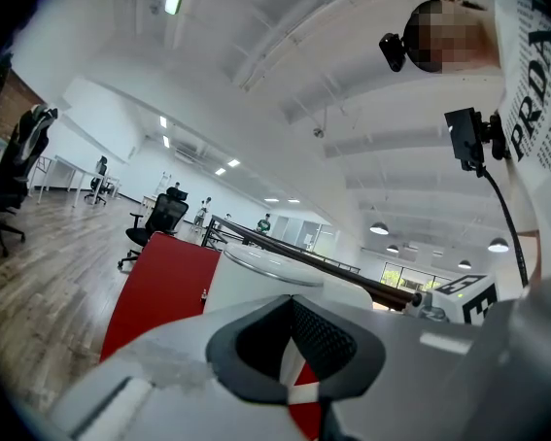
**How far do you reckon pixel (232,139) is from pixel (243,155)? (in cm)**
Looks like 34 centimetres.

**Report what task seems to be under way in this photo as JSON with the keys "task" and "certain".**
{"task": "unclear; a gripper is held in a large office-like room with nothing clearly grasped", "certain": false}

**Determine the distance from the spot seen at (324,265) to pixel (411,139). (in cm)**
Straight line: 315 centimetres.

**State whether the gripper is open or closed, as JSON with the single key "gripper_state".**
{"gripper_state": "open"}

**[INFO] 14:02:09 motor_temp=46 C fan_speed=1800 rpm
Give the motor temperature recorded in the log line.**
46 C

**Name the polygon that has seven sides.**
A heptagon

**How far is pixel (396,239) from pixel (366,176)? (in cm)**
Roughly 315 centimetres.

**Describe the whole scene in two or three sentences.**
A tilted wide-angle view shows a large white room with a wood-look floor, a high ceiling with exposed beams, and several lights. Black office chairs and white tables stand on the left, with a red panel nearer the camera. A person with a blurred face and a printed top is at the upper right, near a small black device with a cable.

